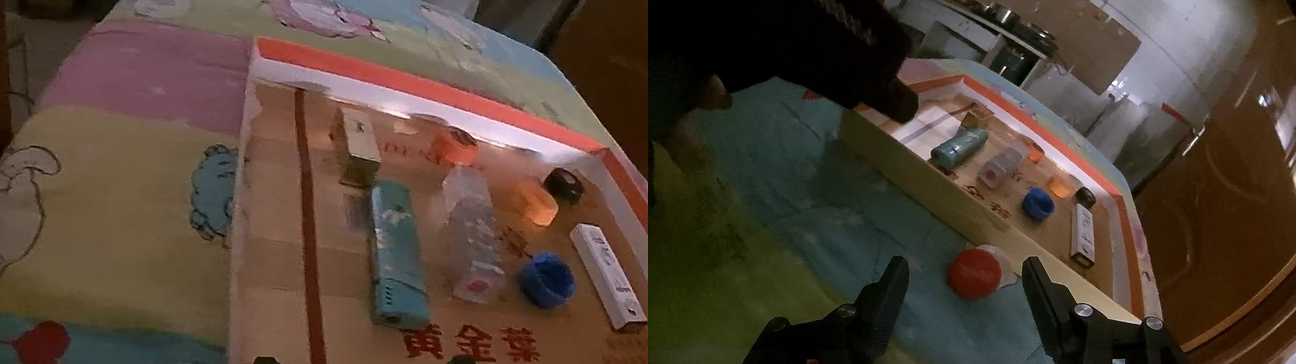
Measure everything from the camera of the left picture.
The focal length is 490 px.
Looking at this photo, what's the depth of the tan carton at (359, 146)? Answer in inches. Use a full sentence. The tan carton at (359, 146) appears at a camera distance of 9.9 in.
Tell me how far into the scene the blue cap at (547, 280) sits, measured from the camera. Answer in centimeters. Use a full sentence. Relative to the camera, the blue cap at (547, 280) sits at a depth of 25.2 cm.
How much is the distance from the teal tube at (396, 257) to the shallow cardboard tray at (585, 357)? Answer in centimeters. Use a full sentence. The Euclidean distance from the teal tube at (396, 257) to the shallow cardboard tray at (585, 357) measures 12.1 cm.
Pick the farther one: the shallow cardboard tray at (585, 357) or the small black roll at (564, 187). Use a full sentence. Of the shallow cardboard tray at (585, 357) and the small black roll at (564, 187), the one farther from the camera is the small black roll.
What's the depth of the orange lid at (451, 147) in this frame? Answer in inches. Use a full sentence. The distance from the camera to the orange lid at (451, 147) is 12.3 in.
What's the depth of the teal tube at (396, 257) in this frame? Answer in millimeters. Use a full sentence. The teal tube at (396, 257) appears at a camera distance of 218 mm.
